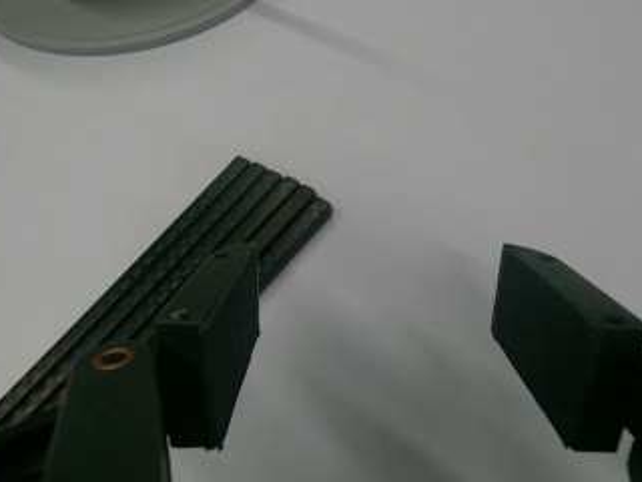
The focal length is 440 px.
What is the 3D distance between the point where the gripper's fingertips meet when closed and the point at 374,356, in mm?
29

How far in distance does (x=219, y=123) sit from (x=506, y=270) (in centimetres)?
12.2

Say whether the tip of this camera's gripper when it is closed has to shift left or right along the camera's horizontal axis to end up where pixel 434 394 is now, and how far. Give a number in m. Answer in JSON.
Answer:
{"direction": "right", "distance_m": 0.019}

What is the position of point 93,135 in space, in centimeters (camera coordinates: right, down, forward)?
(-8.8, -4.1, 17.0)

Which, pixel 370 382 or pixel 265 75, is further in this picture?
pixel 265 75

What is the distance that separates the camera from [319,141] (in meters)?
0.16

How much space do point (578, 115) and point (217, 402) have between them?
0.16 metres

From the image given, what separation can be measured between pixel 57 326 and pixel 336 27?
0.522ft

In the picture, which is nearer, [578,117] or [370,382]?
[370,382]

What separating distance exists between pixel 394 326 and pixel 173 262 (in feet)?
0.23

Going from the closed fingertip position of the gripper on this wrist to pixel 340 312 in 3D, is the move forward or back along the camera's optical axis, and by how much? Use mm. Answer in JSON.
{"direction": "forward", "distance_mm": 18}

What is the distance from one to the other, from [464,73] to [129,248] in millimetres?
143

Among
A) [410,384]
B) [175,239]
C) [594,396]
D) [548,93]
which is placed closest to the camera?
[594,396]

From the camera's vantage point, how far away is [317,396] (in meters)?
0.12

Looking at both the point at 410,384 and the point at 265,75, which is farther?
the point at 265,75

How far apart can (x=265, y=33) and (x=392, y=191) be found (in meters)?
0.10

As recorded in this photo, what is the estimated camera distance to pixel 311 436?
115 mm

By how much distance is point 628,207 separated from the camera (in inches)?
5.52

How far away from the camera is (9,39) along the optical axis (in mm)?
200

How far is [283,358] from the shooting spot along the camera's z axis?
12.5cm

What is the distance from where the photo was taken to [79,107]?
178mm

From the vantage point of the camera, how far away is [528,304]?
8.2cm

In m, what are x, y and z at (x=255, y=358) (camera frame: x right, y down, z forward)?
(-0.019, 0.034, 0.126)

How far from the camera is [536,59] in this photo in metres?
0.17

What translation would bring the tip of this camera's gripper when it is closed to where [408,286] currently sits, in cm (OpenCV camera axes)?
(1.4, 0.7, 2.1)

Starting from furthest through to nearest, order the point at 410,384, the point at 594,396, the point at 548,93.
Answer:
the point at 548,93
the point at 410,384
the point at 594,396

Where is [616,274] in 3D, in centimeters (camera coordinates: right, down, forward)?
(9.1, 1.0, 13.0)
